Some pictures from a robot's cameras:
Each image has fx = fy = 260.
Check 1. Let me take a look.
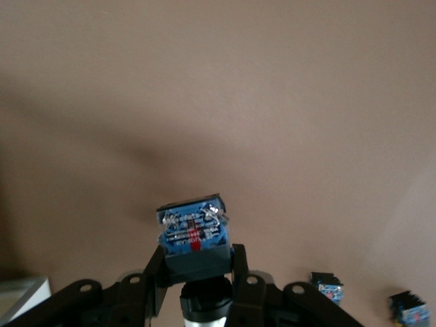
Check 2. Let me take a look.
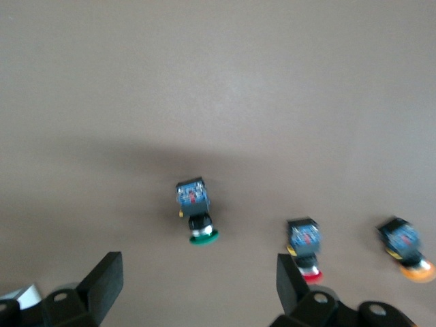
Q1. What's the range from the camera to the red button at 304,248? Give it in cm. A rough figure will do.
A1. The z-distance from the camera to the red button at 304,248 is 34 cm.

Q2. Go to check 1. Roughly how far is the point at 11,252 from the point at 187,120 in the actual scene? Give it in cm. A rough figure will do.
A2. The 3D distance between the point at 11,252 and the point at 187,120 comes to 27 cm.

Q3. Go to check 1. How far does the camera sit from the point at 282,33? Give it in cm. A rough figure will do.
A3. The point at 282,33 is at a depth of 30 cm.

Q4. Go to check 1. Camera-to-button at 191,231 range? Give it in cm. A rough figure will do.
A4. The camera's distance to the button at 191,231 comes out to 14 cm.

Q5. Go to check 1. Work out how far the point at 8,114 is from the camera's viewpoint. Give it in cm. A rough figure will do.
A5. The depth at the point at 8,114 is 29 cm.

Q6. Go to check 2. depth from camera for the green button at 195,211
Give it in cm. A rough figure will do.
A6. Measured from the camera, the green button at 195,211 is 32 cm away.

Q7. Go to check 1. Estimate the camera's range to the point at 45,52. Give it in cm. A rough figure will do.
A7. Relative to the camera, the point at 45,52 sits at a depth of 29 cm.

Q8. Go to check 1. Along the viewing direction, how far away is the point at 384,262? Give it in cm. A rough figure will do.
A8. The point at 384,262 has a depth from the camera of 37 cm.

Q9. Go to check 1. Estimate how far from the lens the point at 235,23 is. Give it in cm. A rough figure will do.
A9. In camera coordinates, the point at 235,23 has a depth of 30 cm.

